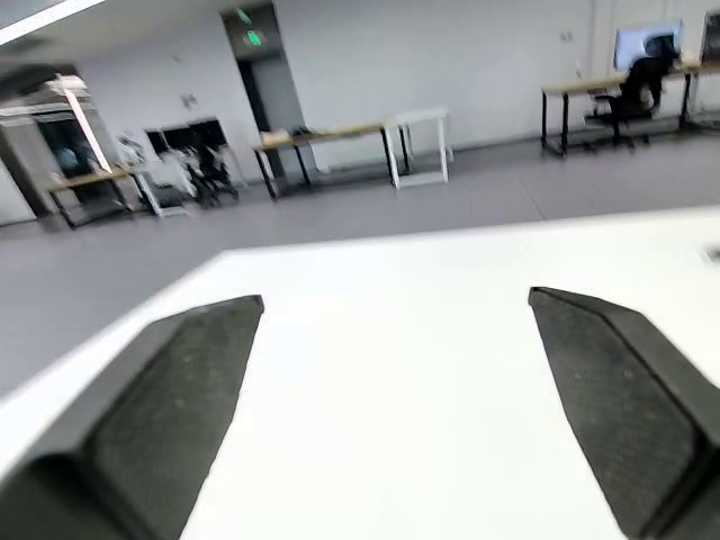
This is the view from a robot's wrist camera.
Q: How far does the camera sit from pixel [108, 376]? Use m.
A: About 0.056m.
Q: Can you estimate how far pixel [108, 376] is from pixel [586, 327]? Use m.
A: Around 0.089m, point to point.
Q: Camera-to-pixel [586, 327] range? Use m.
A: Depth: 0.071m.
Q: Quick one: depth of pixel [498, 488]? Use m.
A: Close to 0.204m.
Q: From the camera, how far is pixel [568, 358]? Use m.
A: That's 0.078m.
